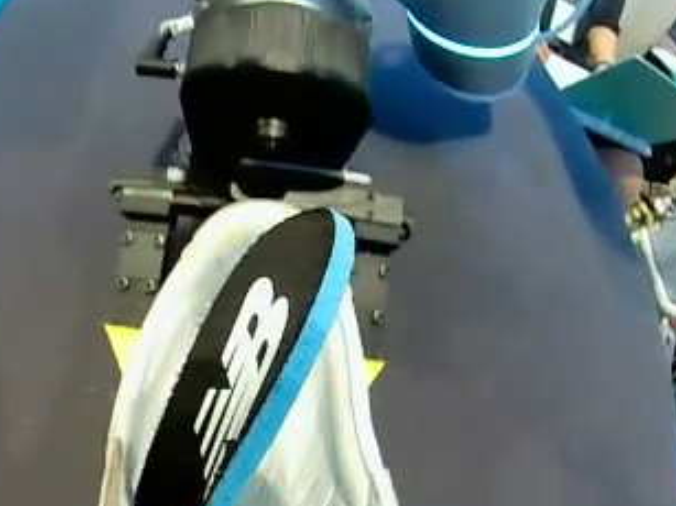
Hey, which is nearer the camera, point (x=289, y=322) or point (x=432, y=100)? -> point (x=289, y=322)
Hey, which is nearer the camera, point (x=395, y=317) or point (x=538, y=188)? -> point (x=395, y=317)
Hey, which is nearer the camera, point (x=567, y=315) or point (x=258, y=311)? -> point (x=258, y=311)
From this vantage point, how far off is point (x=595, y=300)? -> 13.3 in
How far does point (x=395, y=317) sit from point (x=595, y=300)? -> 7.5 in
